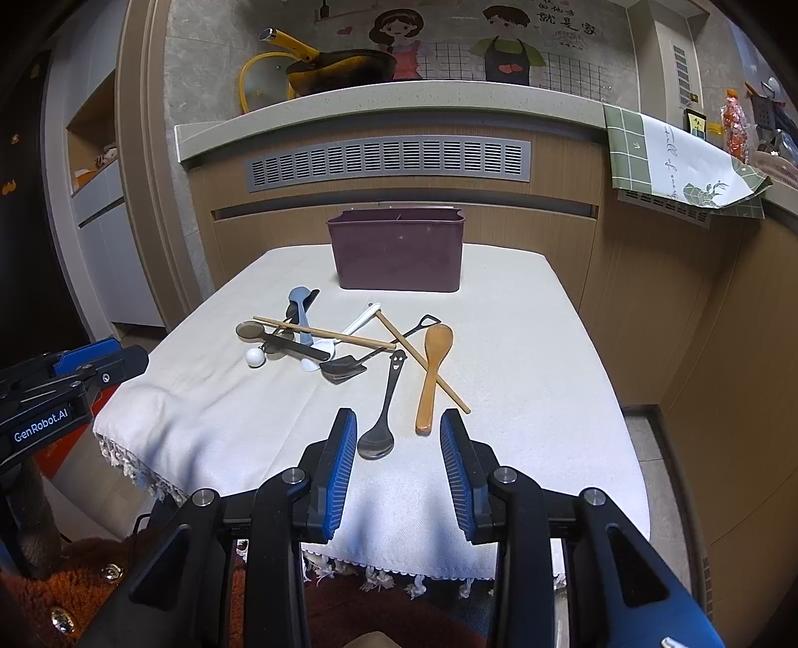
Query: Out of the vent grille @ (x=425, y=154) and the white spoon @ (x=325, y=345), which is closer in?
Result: the white spoon
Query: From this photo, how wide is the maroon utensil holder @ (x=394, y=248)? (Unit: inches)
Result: 7.1 in
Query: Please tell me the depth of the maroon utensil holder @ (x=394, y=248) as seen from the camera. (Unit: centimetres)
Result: 40.1 cm
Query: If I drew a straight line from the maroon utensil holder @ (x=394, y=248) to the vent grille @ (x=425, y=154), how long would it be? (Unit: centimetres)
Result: 24.7 cm
